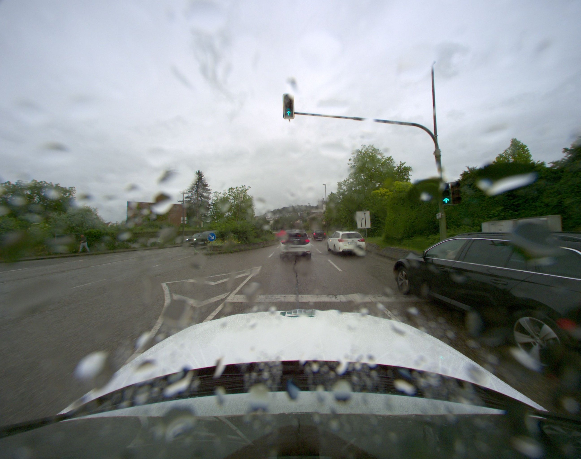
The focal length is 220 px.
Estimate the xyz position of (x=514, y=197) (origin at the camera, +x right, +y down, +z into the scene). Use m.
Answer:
(8.17, -1.12, 8.05)

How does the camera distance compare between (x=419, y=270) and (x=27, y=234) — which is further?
(x=27, y=234)

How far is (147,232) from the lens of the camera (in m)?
25.3

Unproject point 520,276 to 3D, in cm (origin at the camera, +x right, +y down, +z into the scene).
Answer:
(258, 54, 248)

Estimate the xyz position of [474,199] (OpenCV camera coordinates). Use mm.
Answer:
(7632, -1221, 9218)

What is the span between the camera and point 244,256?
1277 centimetres

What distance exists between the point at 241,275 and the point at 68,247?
22278 millimetres

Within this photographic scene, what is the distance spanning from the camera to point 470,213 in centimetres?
930

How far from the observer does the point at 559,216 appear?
21.3 feet

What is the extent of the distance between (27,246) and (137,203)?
4018cm

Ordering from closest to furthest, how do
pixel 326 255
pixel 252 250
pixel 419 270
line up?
pixel 419 270 < pixel 326 255 < pixel 252 250

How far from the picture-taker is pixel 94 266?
10.1 m

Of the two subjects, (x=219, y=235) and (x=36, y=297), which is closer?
(x=36, y=297)

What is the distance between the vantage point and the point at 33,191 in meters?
45.1

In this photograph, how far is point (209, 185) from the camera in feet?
200

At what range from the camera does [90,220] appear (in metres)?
21.7

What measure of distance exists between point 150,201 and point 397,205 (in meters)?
59.7

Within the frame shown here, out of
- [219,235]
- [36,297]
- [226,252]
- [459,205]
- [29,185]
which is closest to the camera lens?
[36,297]

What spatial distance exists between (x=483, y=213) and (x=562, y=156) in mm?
2596

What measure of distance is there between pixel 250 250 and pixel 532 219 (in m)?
14.1

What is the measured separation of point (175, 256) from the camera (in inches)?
547

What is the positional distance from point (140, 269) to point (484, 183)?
1451 centimetres

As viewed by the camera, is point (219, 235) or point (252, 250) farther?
point (219, 235)
